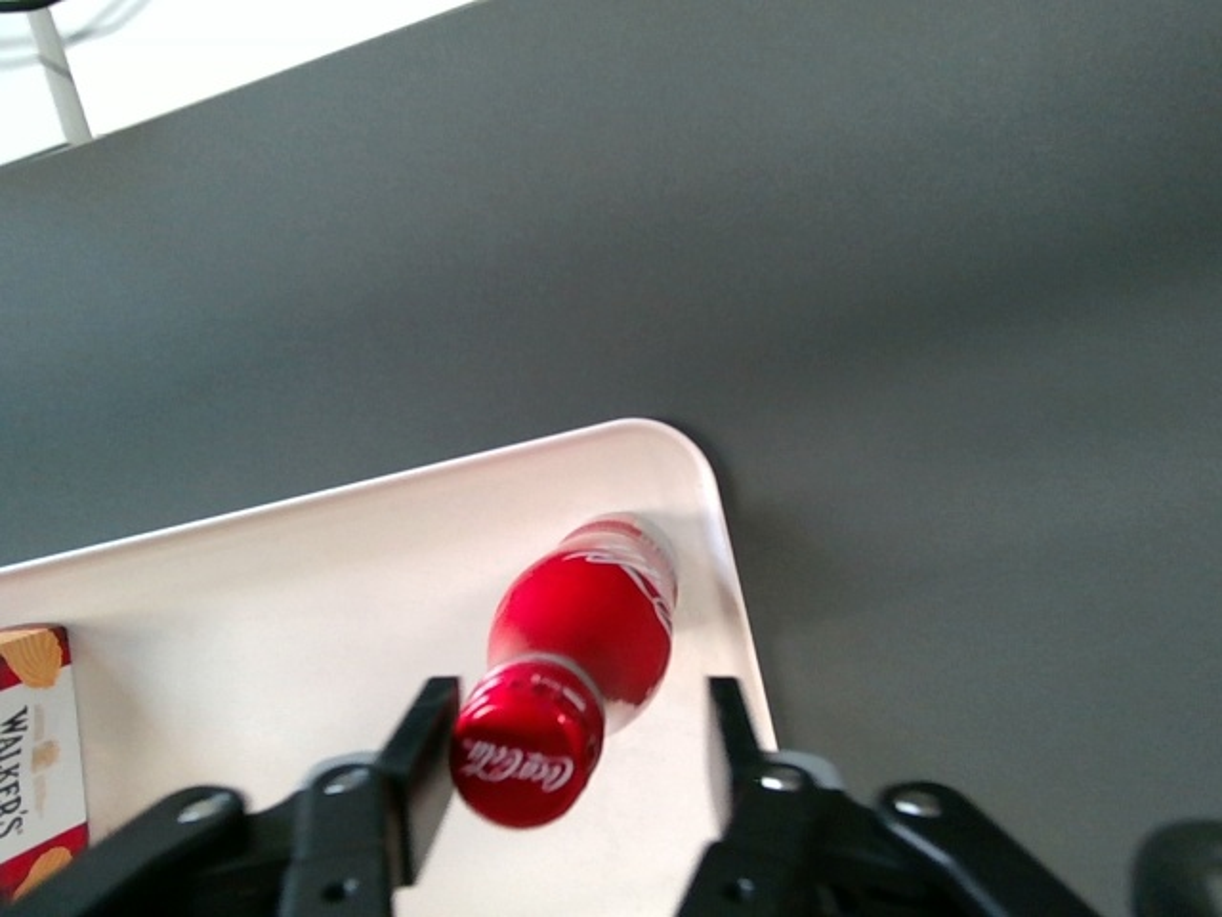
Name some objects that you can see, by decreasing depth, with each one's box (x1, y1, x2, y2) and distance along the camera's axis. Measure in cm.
white plastic tray: [0, 420, 773, 917]; 32.3 cm
Walkers cookie box: [0, 625, 88, 904]; 30.8 cm
red Coca-Cola bottle: [451, 514, 678, 827]; 16.3 cm

